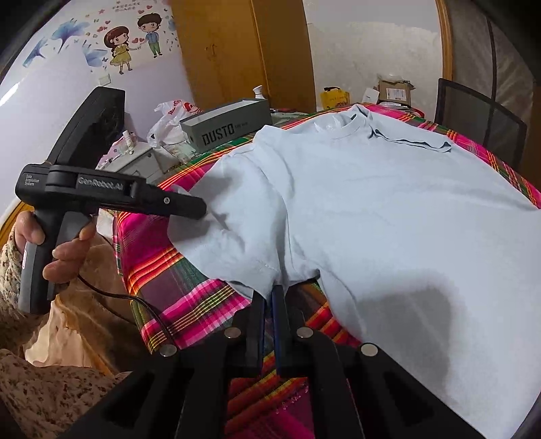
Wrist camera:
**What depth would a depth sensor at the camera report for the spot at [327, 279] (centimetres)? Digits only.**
14

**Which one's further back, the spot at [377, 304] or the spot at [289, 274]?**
spot at [289, 274]

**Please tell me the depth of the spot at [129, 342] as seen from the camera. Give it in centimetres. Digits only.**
33

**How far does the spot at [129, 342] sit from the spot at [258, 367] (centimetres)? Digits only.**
44

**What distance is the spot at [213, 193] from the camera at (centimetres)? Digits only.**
23

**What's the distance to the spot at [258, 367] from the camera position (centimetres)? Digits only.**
6

